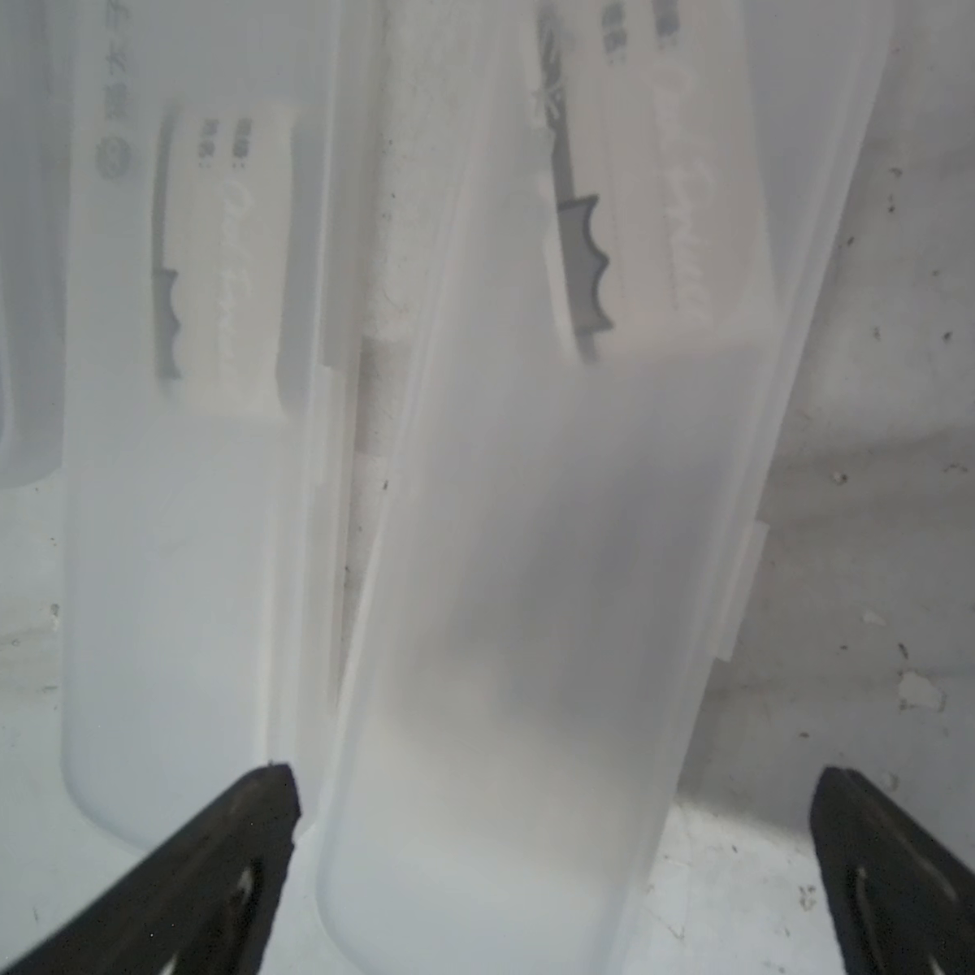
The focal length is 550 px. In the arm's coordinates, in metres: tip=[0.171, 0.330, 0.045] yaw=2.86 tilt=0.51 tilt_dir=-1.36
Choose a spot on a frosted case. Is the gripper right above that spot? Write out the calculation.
Frosted case: at (669, 133)
Where the gripper would land: (596, 724)
Gap right in the image ≈ 0.016 m
Gap up in the image ≈ 0.118 m
Image right, in the arm's axes = (cos(yaw), sin(yaw)) = (cos(2.86), sin(2.86)) = (-0.961, 0.278)
Image up, in the arm's axes = (-sin(yaw), cos(yaw)) = (-0.278, -0.961)
Move = gap right × image right + gap up × image up = 0.016 × (-0.961, 0.278) + 0.118 × (-0.278, -0.961) = (-0.048, -0.109) m
Goal = tip + move = (0.171, 0.330) + (-0.048, -0.109) = (0.123, 0.221) m
Length of the move = √((-0.048)² + (-0.109)²) = 0.119 m
Lined up (within 0.02 m)? 0.119 ≥ 0.02, so no
